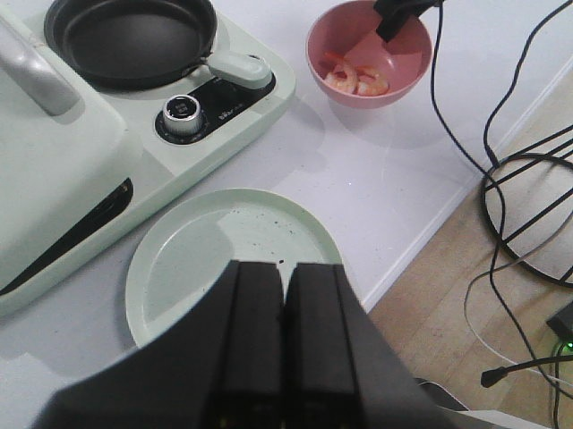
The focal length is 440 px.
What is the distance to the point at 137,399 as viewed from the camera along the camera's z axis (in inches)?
2.48

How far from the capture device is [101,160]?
299 millimetres

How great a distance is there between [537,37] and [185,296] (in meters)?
0.585

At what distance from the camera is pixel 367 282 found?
40.8cm

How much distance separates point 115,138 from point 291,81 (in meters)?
0.208

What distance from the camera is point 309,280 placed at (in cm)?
10.3

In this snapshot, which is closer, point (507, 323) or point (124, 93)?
point (124, 93)

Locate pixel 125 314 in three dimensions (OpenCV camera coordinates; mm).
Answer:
(-134, 98, 370)

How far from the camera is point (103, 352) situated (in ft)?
1.159

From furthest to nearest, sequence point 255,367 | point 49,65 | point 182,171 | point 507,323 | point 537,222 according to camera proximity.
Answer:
point 537,222
point 507,323
point 182,171
point 49,65
point 255,367

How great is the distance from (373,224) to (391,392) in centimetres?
37.9

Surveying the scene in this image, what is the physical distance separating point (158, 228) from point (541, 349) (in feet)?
4.180

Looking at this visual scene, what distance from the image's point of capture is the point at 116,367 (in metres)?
0.070

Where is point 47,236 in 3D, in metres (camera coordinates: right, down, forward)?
(-0.161, 0.027, 0.300)

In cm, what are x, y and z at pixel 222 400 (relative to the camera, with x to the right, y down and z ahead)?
(-1.0, 3.2, 7.0)

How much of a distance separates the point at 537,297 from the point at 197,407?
152.5 cm

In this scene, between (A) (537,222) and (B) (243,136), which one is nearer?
(B) (243,136)

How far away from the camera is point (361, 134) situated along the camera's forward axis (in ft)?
1.646

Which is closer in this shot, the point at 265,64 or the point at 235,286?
the point at 235,286

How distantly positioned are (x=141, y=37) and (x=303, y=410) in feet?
1.546

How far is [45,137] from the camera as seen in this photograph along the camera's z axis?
300 millimetres

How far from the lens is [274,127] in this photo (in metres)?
0.493

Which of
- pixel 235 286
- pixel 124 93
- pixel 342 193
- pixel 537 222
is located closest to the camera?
pixel 235 286
